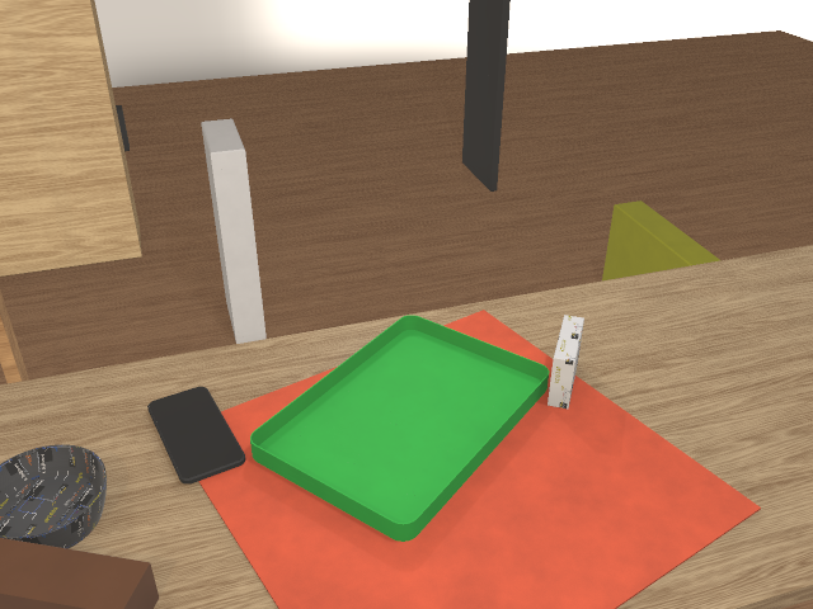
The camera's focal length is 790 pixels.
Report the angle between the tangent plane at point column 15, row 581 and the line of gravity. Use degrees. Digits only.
90

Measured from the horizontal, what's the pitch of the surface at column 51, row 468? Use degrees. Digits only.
72

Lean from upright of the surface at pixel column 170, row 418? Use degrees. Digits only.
90

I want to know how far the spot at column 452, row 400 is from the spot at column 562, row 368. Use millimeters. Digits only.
132

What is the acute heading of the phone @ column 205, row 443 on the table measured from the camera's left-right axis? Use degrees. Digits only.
60

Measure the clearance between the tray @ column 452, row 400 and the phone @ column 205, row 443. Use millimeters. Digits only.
7

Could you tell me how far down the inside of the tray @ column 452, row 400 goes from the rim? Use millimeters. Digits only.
22

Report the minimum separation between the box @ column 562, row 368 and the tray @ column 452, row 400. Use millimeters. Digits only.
5

